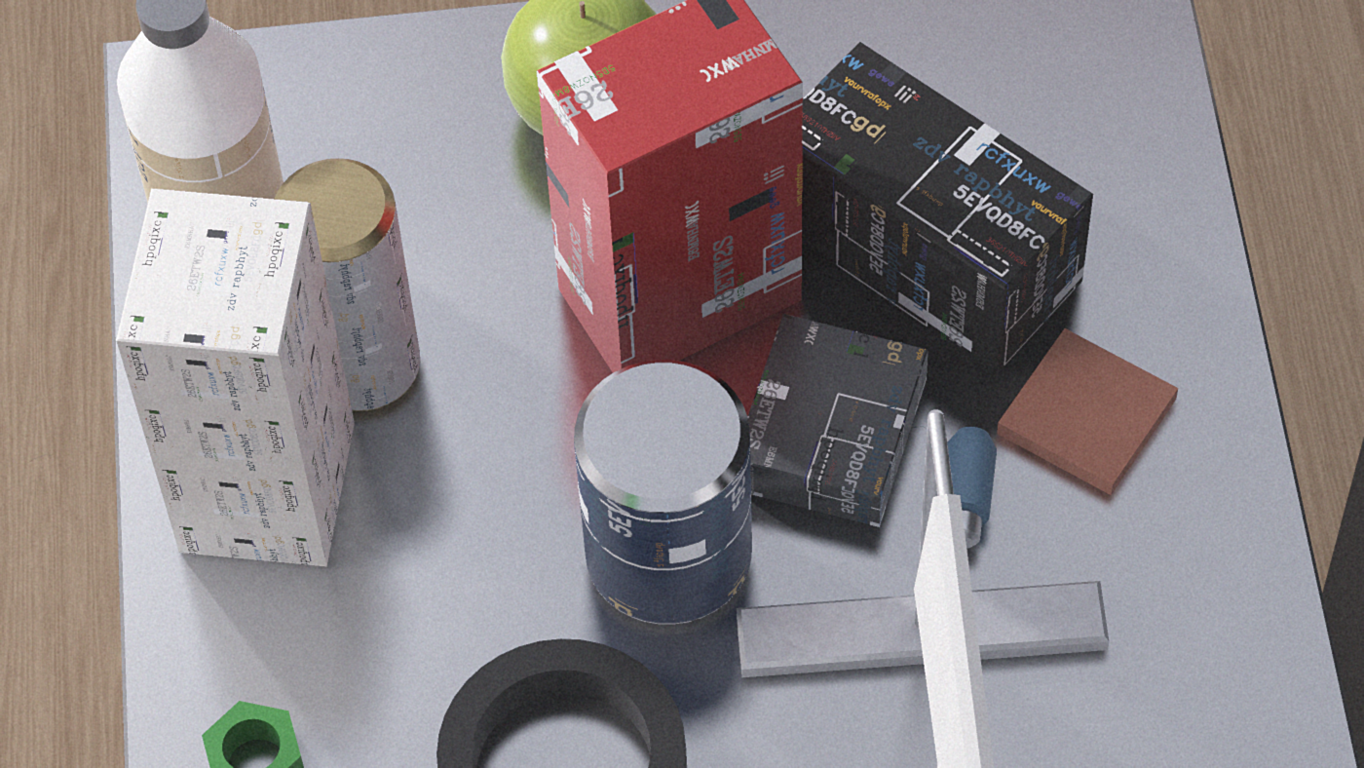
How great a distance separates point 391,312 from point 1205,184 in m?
0.395

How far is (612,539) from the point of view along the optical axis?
1578 millimetres

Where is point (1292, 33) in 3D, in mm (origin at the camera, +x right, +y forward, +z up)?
(446, 2715, 256)

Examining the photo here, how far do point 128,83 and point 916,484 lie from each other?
39.2 cm

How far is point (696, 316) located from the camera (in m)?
1.679

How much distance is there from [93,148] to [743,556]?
1186 millimetres

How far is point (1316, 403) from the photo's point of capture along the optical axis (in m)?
2.554

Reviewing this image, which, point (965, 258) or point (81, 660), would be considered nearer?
point (965, 258)

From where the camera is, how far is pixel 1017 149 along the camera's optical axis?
1669 millimetres

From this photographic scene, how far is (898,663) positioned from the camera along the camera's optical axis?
1617mm

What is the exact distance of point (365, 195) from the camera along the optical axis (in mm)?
1594

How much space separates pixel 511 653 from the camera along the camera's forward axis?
5.257 ft

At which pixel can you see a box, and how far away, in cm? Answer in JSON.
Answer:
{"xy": [937, 209], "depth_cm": 165.4}

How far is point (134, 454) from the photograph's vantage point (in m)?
1.686

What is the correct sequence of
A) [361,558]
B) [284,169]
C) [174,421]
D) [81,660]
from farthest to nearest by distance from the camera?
[81,660] → [284,169] → [361,558] → [174,421]

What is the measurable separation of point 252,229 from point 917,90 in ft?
1.090

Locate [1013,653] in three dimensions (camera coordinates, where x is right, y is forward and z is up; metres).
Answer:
(0.144, 1.617, -0.117)

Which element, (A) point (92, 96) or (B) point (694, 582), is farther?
(A) point (92, 96)
